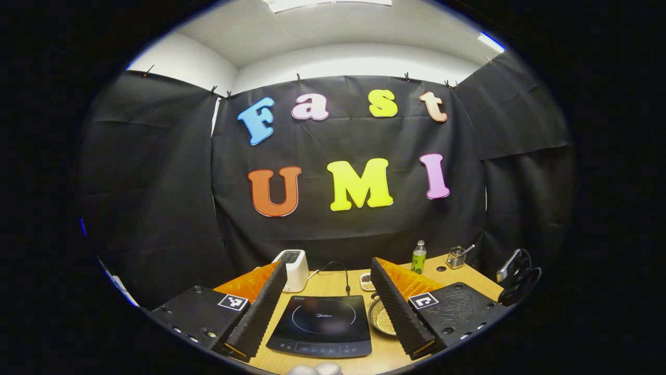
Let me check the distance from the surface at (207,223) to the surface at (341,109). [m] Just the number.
1.050
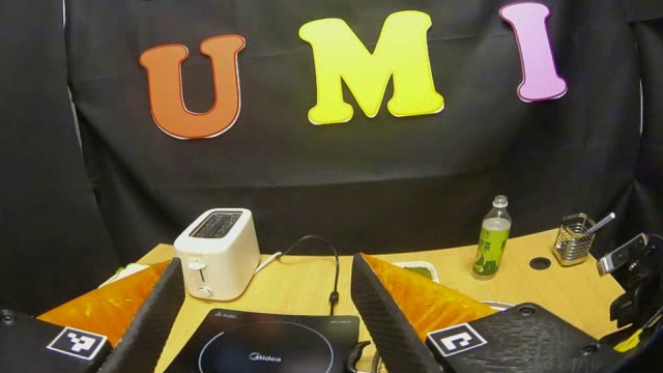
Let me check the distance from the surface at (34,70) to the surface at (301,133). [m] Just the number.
0.771
